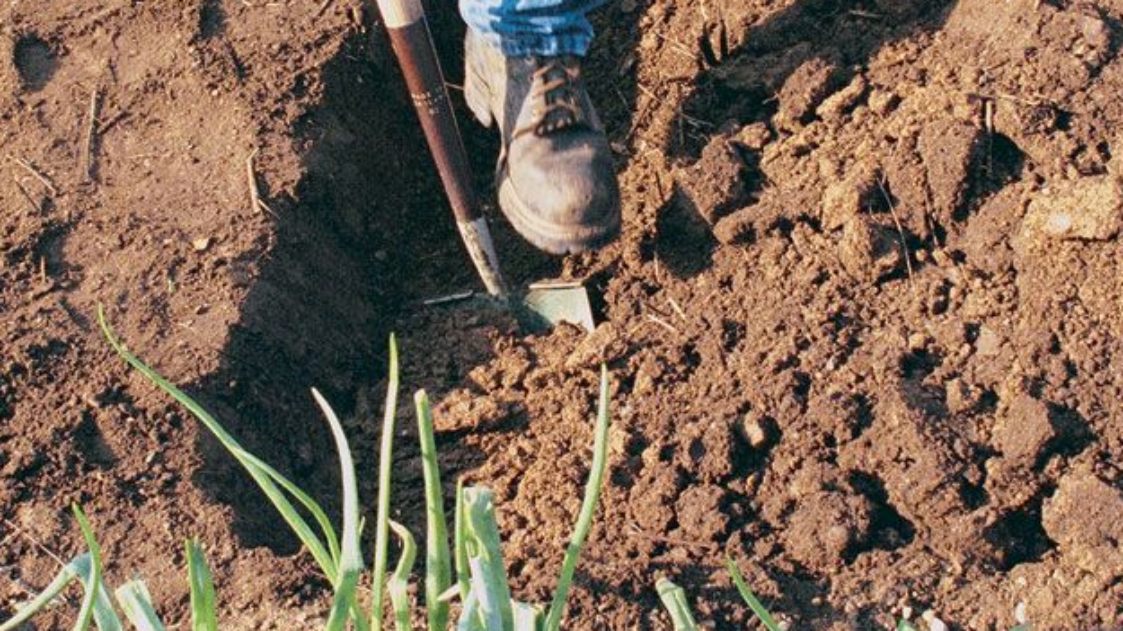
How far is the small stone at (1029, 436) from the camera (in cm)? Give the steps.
Edges: (1025, 393), (1025, 469)
Physical size ≈ 9.8 cm
Size in pixels = 469 - 393 = 76 px
Focal length ≈ 1840 px
Depth = focal length × physical size / size in pixels = 1840 × 9.8 / 76 = 237.3 cm
